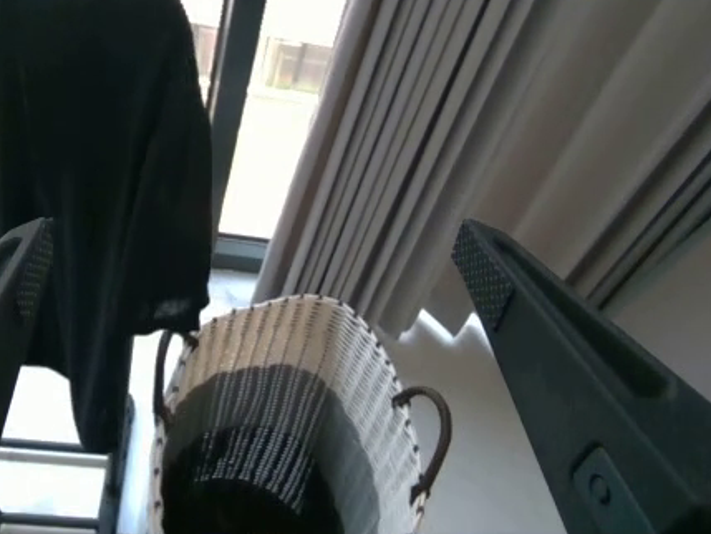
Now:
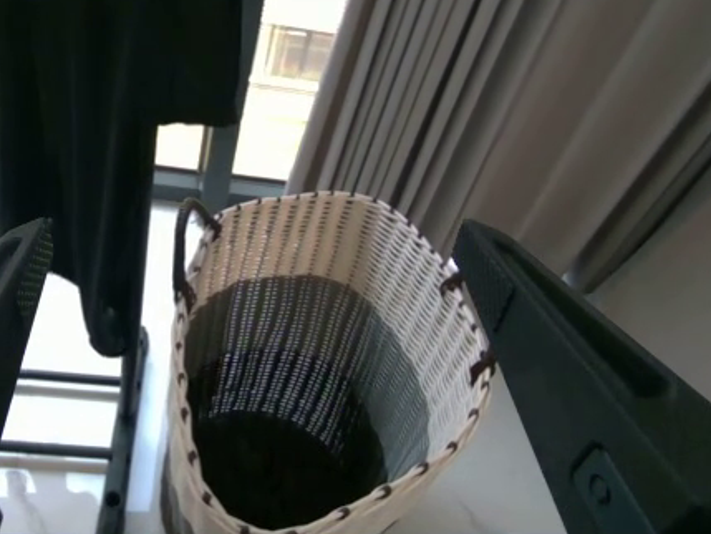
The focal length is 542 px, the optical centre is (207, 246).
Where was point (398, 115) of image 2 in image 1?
[380, 182]
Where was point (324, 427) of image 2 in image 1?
[295, 496]
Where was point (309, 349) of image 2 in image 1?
[281, 426]
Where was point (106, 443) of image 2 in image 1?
[94, 514]
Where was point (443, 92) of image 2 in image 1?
[425, 161]
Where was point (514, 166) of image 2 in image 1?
[496, 224]
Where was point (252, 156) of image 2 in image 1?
[241, 197]
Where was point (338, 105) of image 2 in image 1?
[321, 170]
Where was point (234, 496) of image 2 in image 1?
out of view
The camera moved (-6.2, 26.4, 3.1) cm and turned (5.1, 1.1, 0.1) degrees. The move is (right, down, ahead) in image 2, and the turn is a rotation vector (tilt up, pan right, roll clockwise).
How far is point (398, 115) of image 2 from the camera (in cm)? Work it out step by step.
Same point in image 1: (380, 182)
Lens distortion: small
With the camera's turn undone = (380, 182) rotated by (-5.1, -1.1, -0.1) degrees = (367, 230)
Parallax in y = 230 - 115 = 115 px
Pixels from centre = 230 - 246 = -16 px
Depth = (focal length × move down - pixels from centre × move ahead) / parallax = (542 × 26.4 - (-16) × 3.1) / 115 = (14308.8 - (-49.6)) / 115 = 14358.4 / 115 = 124.9 cm
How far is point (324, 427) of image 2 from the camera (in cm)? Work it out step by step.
Same point in image 1: (295, 496)
Lens distortion: small
With the camera's turn undone = (295, 496) rotated by (-5.1, -1.1, -0.1) degrees = (289, 556)
Parallax in y = 556 - 427 = 129 px
Pixels from centre = 556 - 246 = 310 px
Depth = (focal length × move down - pixels from centre × move ahead) / parallax = (542 × 26.4 - 310 × 3.1) / 129 = (14308.8 - 961) / 129 = 13347.8 / 129 = 103.5 cm
